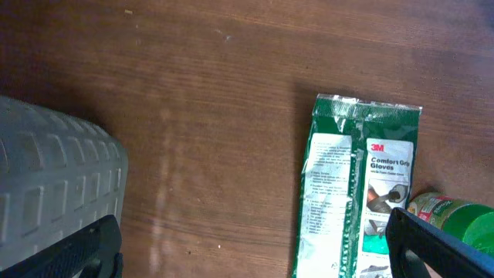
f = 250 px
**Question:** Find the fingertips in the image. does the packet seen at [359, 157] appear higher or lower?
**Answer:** higher

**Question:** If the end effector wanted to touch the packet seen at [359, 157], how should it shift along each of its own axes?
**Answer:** right by 0.132 m, then down by 0.076 m, then forward by 0.184 m

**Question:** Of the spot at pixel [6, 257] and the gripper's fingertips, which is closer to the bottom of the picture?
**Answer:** the spot at pixel [6, 257]

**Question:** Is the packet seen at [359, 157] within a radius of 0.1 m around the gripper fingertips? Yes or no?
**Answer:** no

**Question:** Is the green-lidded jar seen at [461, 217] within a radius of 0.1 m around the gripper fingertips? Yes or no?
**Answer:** no

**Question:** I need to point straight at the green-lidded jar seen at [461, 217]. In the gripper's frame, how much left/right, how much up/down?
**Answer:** right by 0.201 m, then down by 0.095 m

